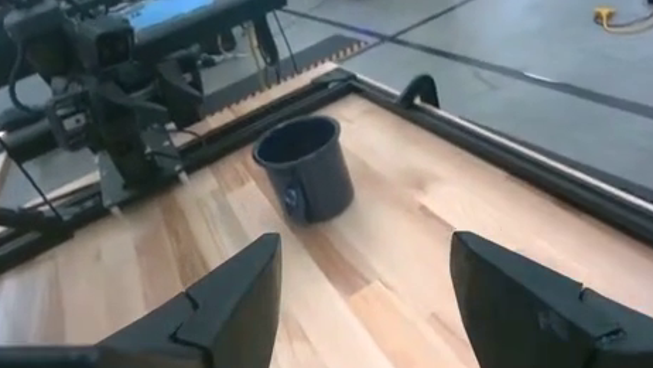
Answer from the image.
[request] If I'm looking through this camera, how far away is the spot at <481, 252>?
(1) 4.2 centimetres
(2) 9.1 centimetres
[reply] (2) 9.1 centimetres
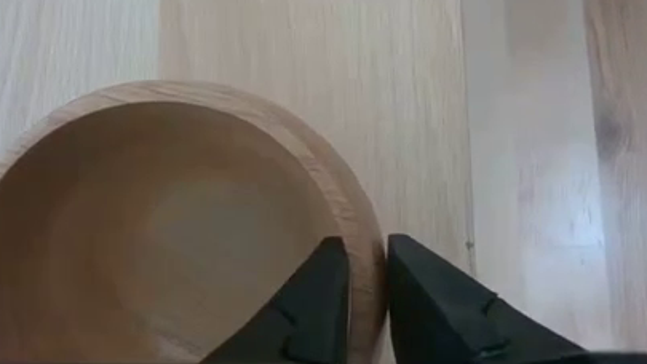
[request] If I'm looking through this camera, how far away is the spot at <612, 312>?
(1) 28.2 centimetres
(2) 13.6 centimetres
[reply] (1) 28.2 centimetres
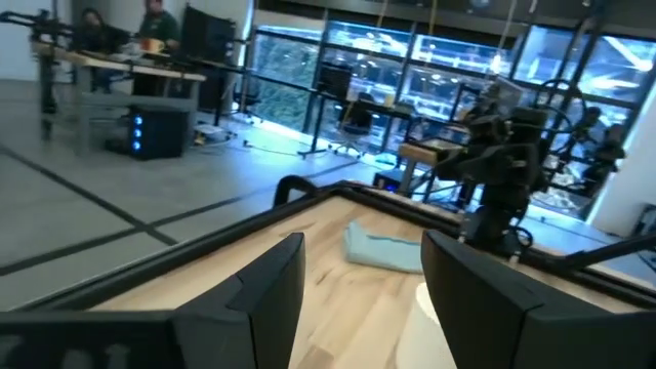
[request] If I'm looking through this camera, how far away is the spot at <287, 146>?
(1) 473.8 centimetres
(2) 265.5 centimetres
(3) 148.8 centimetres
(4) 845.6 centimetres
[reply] (1) 473.8 centimetres
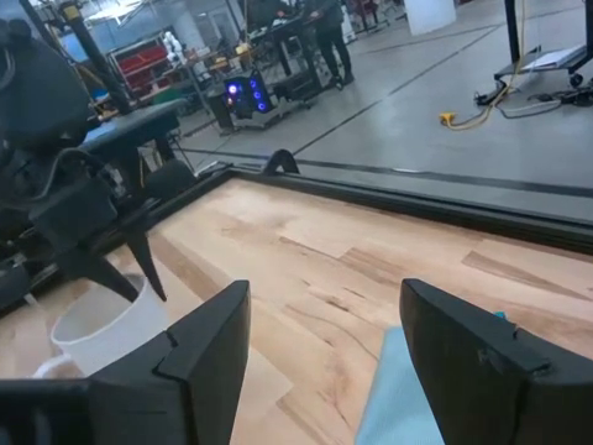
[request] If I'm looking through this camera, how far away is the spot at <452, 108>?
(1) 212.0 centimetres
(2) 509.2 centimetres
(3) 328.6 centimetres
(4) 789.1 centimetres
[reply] (3) 328.6 centimetres
